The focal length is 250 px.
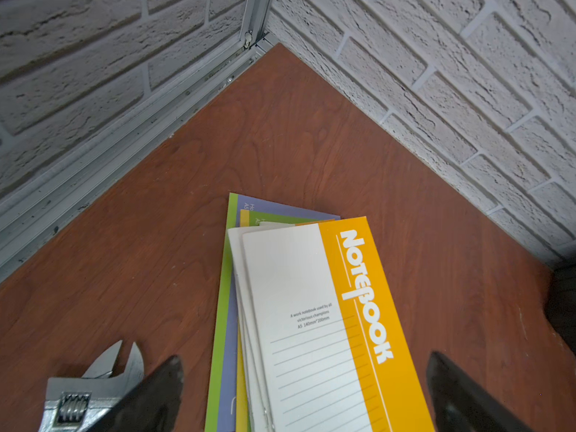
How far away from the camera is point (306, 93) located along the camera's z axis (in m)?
0.431

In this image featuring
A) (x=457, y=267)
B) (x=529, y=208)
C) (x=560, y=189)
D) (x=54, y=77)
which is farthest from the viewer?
(x=529, y=208)

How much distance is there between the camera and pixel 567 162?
402 mm

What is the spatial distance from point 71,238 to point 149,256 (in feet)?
0.203

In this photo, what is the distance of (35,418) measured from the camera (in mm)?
178

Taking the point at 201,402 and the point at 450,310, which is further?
the point at 450,310

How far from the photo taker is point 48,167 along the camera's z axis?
269 millimetres

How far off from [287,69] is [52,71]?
31.7 centimetres

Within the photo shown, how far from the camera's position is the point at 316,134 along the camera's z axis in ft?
1.312

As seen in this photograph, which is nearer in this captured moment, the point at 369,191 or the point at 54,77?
the point at 54,77

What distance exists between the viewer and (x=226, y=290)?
0.251m

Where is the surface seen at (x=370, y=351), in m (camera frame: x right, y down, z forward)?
(0.082, 0.126, 0.236)

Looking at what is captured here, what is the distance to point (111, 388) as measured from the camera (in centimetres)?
19.2

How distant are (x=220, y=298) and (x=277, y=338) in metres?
0.069

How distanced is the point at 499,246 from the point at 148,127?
0.637 meters

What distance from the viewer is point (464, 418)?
6.7cm

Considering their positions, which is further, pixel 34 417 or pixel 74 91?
pixel 74 91

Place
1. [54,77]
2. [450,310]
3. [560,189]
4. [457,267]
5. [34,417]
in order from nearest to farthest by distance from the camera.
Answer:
[34,417]
[54,77]
[450,310]
[457,267]
[560,189]

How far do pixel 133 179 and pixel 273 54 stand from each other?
0.315 m

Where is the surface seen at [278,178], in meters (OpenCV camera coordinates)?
(-0.012, -0.046, 0.335)

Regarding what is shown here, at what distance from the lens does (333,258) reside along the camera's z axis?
0.263 metres

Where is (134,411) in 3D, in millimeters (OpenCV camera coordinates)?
(-41, 49, 69)

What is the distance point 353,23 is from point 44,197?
47.2cm
